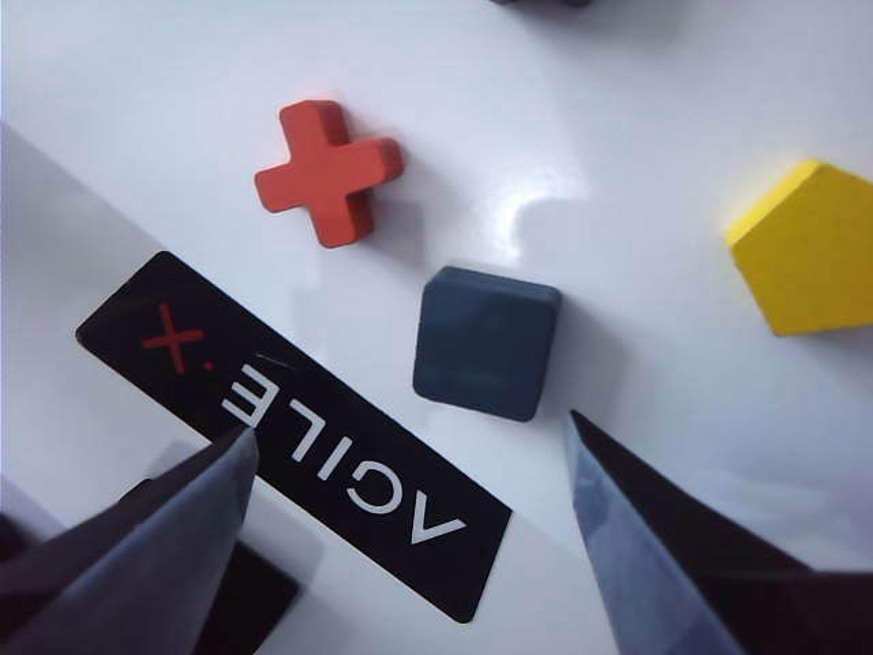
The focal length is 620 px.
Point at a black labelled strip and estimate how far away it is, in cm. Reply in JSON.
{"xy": [293, 438], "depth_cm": 23.5}
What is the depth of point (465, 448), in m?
0.172
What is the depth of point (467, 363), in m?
0.144
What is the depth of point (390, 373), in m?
0.171
